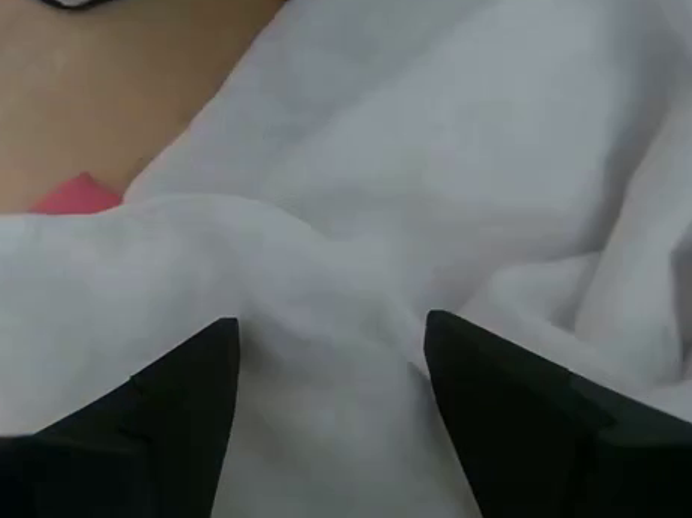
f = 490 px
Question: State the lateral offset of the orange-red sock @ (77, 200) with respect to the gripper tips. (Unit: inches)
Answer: left: 3.4 inches

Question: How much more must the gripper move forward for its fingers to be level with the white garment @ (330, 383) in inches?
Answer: 0.3 inches

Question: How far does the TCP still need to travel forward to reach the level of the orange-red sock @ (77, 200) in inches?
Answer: 2.7 inches

